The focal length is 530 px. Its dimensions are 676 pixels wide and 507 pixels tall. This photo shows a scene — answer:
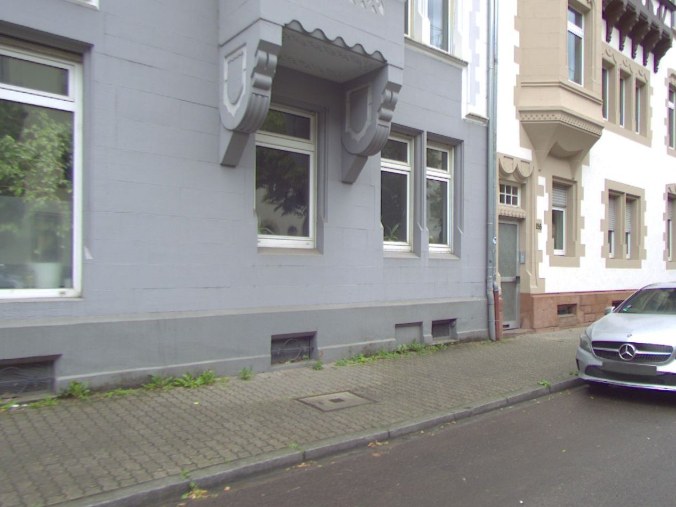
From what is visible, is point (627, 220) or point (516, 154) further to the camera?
point (627, 220)

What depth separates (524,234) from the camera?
37.6ft

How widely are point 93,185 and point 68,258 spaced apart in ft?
2.73

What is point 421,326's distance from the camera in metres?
9.02

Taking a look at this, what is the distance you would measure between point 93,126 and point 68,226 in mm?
1096

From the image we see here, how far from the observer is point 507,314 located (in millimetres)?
11151

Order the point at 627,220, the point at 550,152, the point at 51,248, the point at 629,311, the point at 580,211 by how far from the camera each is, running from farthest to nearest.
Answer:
the point at 627,220, the point at 580,211, the point at 550,152, the point at 629,311, the point at 51,248

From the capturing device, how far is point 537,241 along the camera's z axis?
11.4m

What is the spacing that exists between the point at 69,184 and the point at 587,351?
6577 millimetres

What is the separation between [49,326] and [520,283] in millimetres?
9148

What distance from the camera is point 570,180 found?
1253cm

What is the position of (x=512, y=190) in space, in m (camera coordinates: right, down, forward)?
(3.76, -1.31, 11.35)

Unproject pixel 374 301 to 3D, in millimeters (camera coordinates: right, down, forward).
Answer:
(582, 735, 8339)

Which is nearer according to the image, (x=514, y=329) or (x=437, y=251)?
(x=437, y=251)

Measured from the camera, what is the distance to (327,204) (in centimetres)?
786

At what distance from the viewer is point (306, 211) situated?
8154 mm

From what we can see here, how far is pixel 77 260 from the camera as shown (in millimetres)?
5937

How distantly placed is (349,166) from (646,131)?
11.7m

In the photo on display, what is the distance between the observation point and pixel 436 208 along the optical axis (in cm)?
1103

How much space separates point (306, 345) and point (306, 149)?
9.12 feet

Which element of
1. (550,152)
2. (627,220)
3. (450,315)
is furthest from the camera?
(627,220)

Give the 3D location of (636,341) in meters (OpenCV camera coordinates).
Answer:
(3.62, 1.03, 6.31)

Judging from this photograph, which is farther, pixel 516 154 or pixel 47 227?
pixel 516 154
